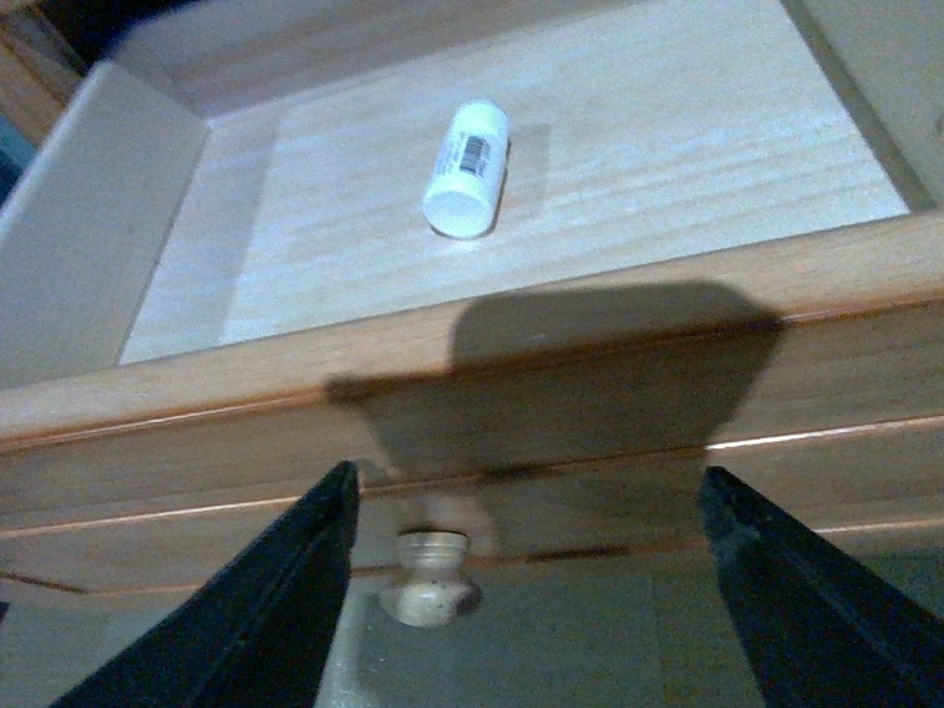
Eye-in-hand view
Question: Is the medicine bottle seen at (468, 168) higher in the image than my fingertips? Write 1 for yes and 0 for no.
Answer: 1.

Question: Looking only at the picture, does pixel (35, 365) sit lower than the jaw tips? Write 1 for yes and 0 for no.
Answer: 0.

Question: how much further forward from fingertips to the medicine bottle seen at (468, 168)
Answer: Looking down the gripper's axis, the fingertips are behind the medicine bottle seen at (468, 168) by 15.8 cm.

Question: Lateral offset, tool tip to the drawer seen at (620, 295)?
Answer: Laterally, the drawer seen at (620, 295) lies away from the gripper tips by 1.2 cm to the right.

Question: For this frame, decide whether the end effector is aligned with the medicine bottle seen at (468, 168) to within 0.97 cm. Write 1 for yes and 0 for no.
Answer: 0

